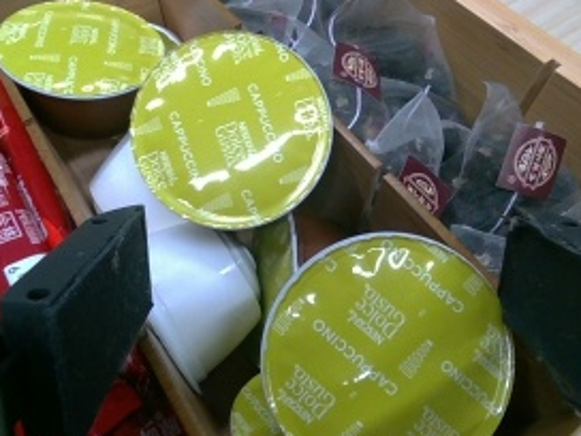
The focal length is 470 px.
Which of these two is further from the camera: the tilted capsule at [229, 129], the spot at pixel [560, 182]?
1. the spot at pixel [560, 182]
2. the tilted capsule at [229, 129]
1
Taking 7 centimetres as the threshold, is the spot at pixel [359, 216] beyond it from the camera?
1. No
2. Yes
2
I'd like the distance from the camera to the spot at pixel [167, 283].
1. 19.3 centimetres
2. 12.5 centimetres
2
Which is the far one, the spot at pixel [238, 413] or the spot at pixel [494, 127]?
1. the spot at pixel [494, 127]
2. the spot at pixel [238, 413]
1
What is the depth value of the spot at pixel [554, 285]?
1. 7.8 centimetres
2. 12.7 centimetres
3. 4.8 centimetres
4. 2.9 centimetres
1
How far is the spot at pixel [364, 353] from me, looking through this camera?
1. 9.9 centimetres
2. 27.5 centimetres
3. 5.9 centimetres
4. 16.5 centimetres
1
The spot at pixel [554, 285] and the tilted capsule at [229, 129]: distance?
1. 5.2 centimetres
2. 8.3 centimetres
2
